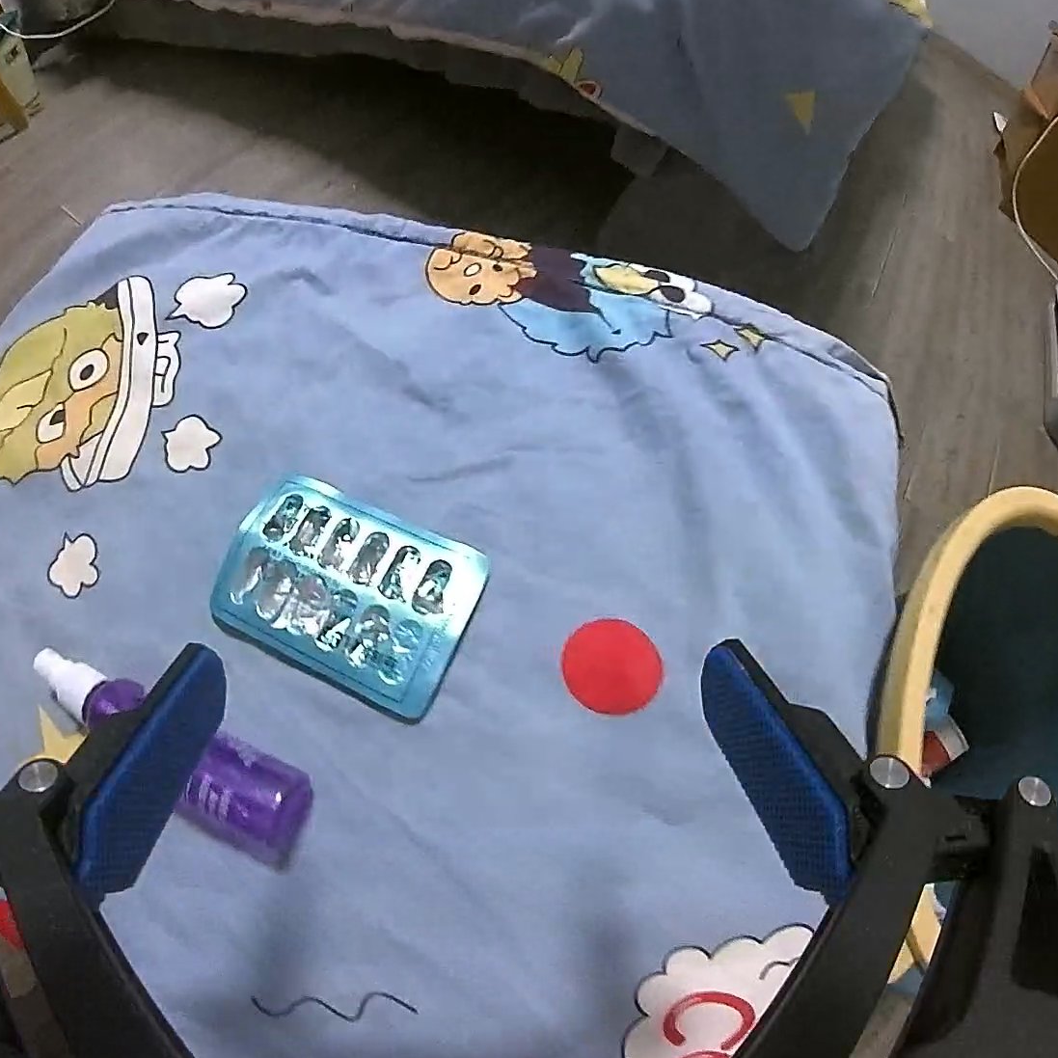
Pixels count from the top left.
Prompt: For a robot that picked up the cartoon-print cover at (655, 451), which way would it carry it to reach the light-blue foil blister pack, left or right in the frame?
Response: left

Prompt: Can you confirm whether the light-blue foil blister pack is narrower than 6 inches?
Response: yes

